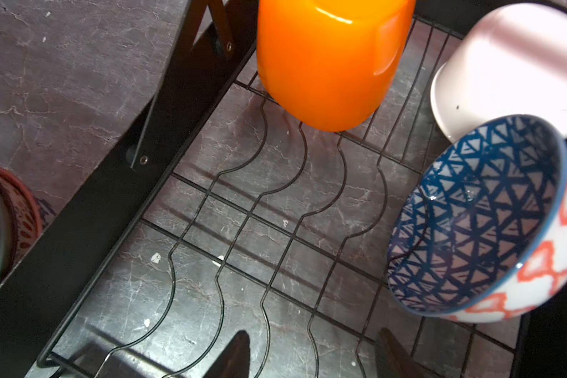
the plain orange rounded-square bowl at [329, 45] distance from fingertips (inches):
5.6
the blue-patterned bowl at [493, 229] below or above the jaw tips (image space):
above
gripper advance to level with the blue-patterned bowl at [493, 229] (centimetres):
8.0
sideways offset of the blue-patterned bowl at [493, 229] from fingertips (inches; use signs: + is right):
+4.9
